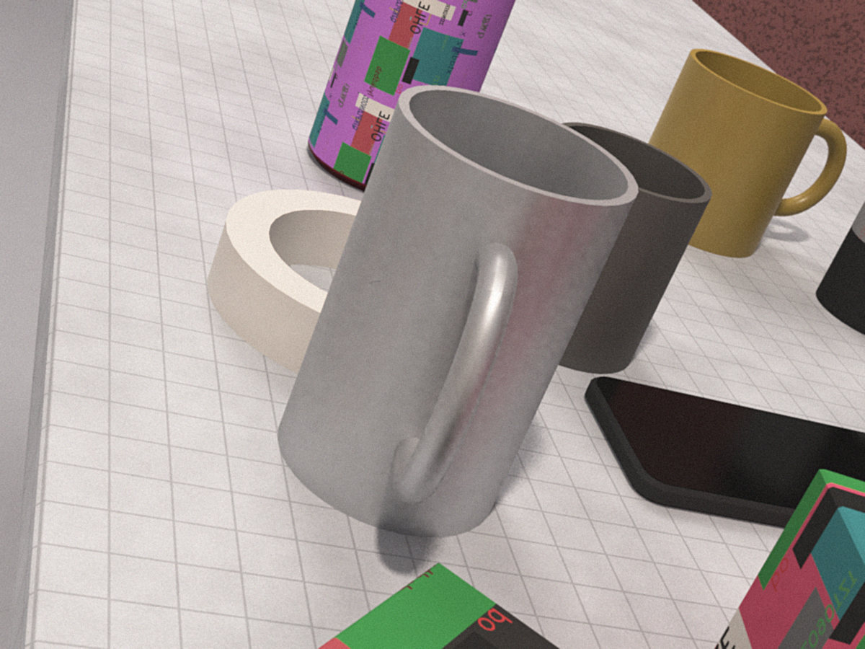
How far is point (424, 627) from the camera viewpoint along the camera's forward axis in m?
0.31

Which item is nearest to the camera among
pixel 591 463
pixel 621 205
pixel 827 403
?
pixel 621 205

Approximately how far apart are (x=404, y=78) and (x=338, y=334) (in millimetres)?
228

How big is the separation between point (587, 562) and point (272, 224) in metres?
0.17

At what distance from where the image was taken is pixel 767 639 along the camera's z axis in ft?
1.04

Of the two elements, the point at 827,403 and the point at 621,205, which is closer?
the point at 621,205

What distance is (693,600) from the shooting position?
417 mm

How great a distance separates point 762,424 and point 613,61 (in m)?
0.53

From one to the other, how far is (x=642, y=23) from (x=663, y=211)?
71.2 centimetres

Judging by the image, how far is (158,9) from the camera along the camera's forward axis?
73.2 centimetres

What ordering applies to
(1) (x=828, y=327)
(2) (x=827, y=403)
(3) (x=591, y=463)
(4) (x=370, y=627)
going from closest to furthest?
(4) (x=370, y=627) → (3) (x=591, y=463) → (2) (x=827, y=403) → (1) (x=828, y=327)

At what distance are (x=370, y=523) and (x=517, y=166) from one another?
0.12 metres

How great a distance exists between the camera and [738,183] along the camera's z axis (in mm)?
690

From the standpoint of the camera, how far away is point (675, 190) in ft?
1.79

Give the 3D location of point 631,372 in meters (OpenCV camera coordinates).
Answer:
(0.079, 0.019, 0.545)

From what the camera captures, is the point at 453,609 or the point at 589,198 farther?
the point at 589,198

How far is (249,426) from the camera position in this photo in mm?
413

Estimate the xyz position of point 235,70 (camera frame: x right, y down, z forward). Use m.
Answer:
(-0.100, -0.129, 0.691)

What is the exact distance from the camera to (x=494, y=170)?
414 millimetres

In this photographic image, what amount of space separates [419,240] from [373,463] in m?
0.07

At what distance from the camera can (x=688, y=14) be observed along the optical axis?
1.29 meters

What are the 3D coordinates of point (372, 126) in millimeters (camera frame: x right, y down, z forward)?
(-26, -86, 594)
